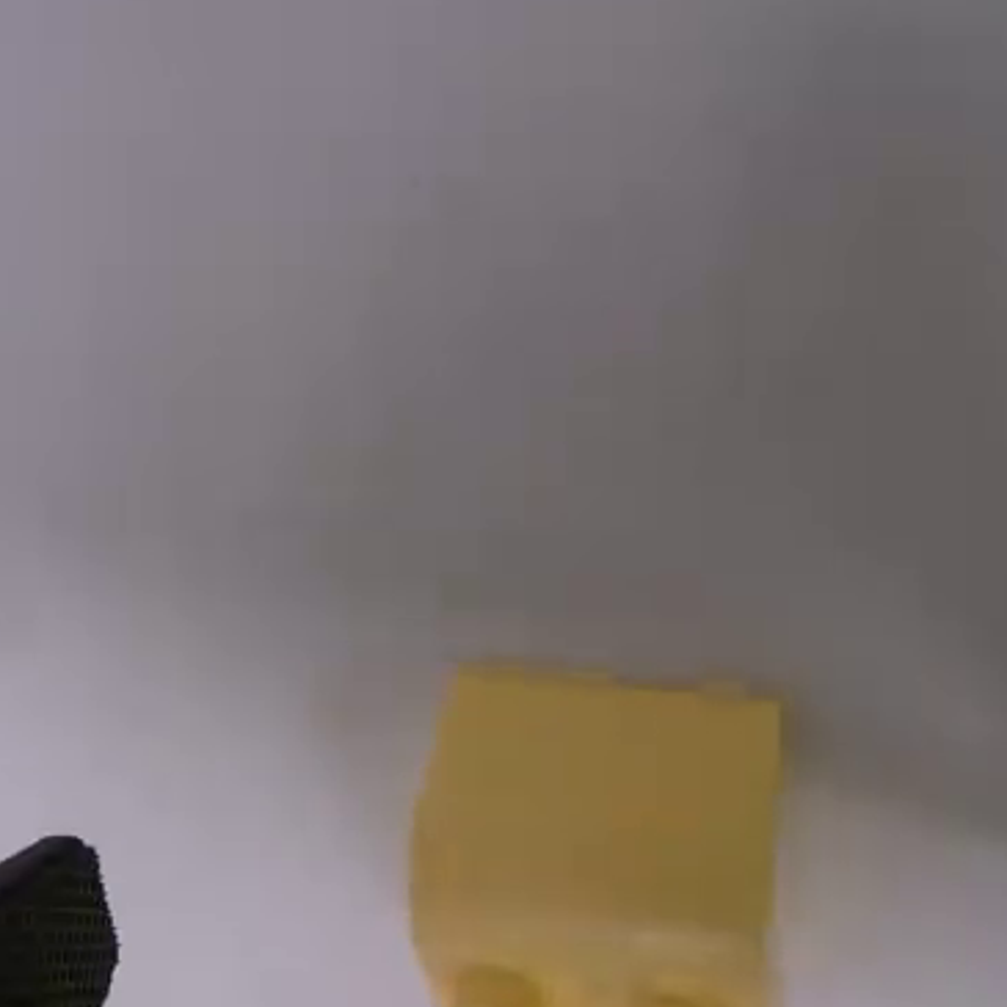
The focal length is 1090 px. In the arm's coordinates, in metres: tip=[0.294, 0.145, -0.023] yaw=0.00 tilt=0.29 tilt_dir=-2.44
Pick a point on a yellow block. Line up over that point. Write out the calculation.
Yellow block: at (600, 790)
Spot straight below the gripper: (623, 894)
Error right in the image ≈ -0.003 m
Error up in the image ≈ 0.007 m
Image right, in the arm's axes = (cos(yaw), sin(yaw)) = (cos(0.00), sin(0.00)) = (1.000, 0.000)
Image up, in the arm's axes = (-sin(yaw), cos(yaw)) = (0.000, 1.000)
Move = error right × image right + error up × image up = -0.003 × (1.000, 0.000) + 0.007 × (0.000, 1.000) = (-0.003, 0.007) m
Goal = tip + move = (0.294, 0.145) + (-0.003, 0.007) = (0.291, 0.152) m
Length of the move = √((-0.003)² + 0.007²) = 0.008 m
Already lined up (within 0.02 m)? 0.008 < 0.02, so yes
